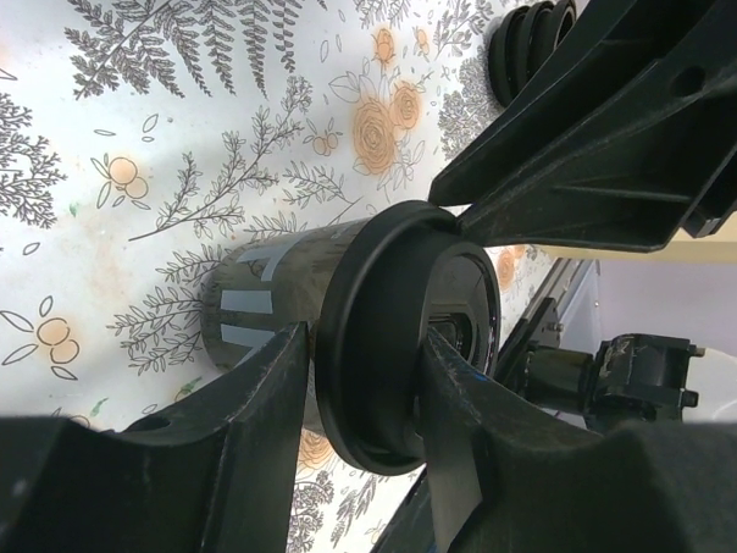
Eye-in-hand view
[request] Is the spot at pixel column 320, row 51 less than 30 centimetres away from where the picture was taken? True or false?
[reply] True.
[request] Tell me how far into the scene the spot at pixel column 240, row 342 sits, measured from the camera.
[reply] 18.3 centimetres.
[request] Does the spot at pixel column 60, row 125 sit beyond the 30 centimetres mark from the camera? True or false?
[reply] False.
[request] what depth is the spot at pixel column 248, row 331 at
[reply] 17.8 centimetres.
